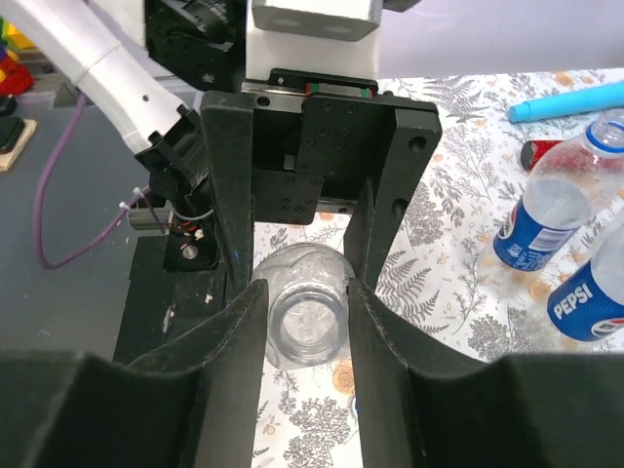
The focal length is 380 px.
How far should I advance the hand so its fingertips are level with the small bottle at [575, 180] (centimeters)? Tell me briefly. About 13.9 centimetres along the axis.
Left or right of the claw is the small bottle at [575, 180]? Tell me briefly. Going by the photo, right.
